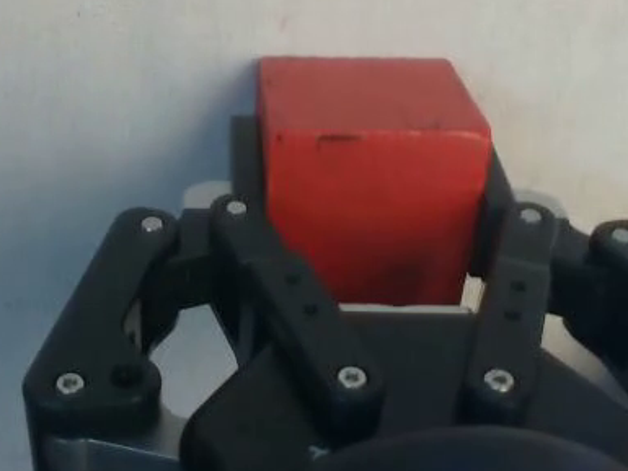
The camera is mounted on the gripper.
Of the two, the point at (x=10, y=359) and the point at (x=279, y=201), which one is farther back? Farther: the point at (x=10, y=359)
Tell me by how much the point at (x=152, y=202) is farther from the camera than the point at (x=299, y=237). Measure in centimetres. The point at (x=152, y=202) is farther by 6.3 cm.
Next, the distance between the point at (x=10, y=359) and the point at (x=372, y=201). Measure in centimetres. roughly 14.2 cm
Camera distance of the point at (x=395, y=31) (centimetres)? I'd estimate 26.3 cm.
How far do you reckon the point at (x=367, y=137) is from the point at (x=299, y=237) (centimetres)? Roughly 2.6 cm.
From the camera, how far is the point at (x=367, y=137) (centimetres)? I'd say 20.6 cm.
Find the depth of the point at (x=372, y=201). Measure in centimetres. Roughly 21.2 cm from the viewpoint.
